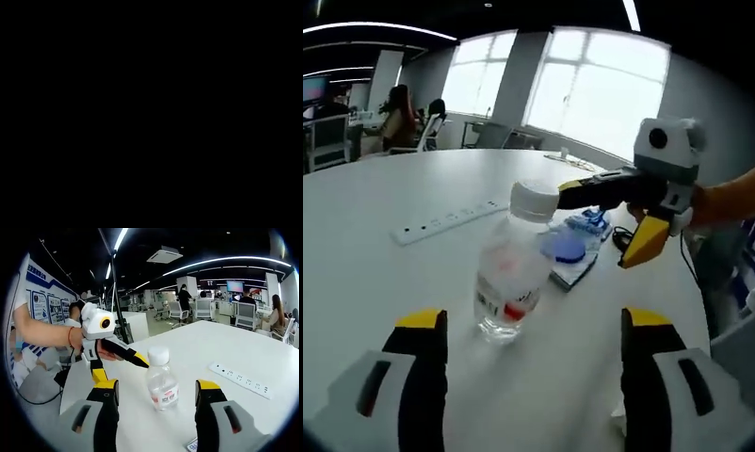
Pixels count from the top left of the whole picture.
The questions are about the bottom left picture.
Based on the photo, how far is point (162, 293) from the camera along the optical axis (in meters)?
4.98

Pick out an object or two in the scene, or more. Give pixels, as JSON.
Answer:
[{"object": "power strip", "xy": [240, 378]}]

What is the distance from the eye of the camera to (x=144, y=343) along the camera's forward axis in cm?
59.8

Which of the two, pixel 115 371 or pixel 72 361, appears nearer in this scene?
pixel 115 371

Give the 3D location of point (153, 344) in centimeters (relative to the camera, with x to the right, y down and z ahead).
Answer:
(-0.8, 4.4, 57.5)

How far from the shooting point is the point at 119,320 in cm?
66.1

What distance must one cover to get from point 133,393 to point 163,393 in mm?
165

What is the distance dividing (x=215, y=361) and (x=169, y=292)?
5.28 meters

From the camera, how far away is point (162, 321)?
14.145 feet

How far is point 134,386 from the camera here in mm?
289

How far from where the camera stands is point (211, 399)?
6.0 cm

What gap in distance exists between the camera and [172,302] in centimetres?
302.0

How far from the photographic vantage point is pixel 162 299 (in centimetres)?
500.9

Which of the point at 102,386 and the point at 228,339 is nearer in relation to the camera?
the point at 102,386

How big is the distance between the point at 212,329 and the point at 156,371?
688 mm

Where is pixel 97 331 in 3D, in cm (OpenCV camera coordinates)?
(-12.2, -1.0, 18.2)

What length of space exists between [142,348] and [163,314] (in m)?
4.36

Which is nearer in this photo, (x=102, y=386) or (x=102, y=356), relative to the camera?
(x=102, y=386)
